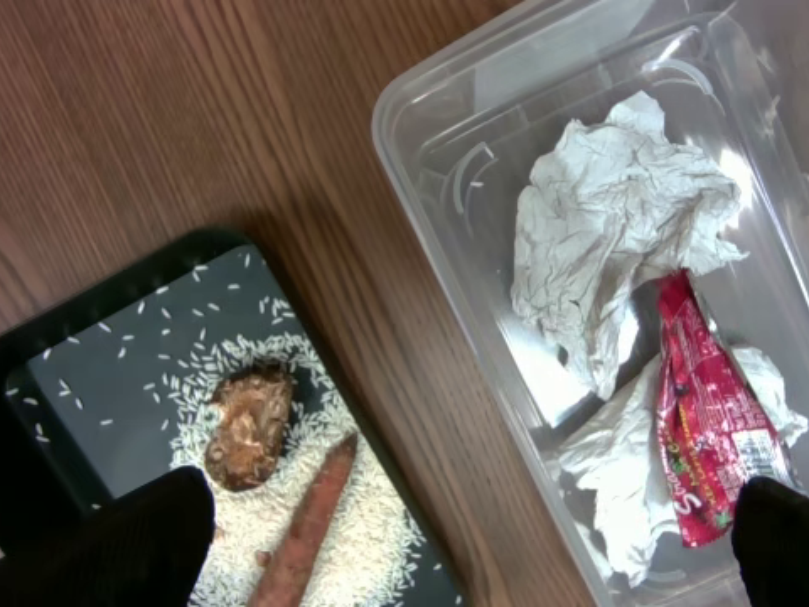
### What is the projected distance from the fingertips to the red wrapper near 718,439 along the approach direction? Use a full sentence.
Looking down the gripper's axis, the fingertips are behind the red wrapper near 718,439 by 145 millimeters.

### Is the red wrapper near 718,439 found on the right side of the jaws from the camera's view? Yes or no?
Yes.

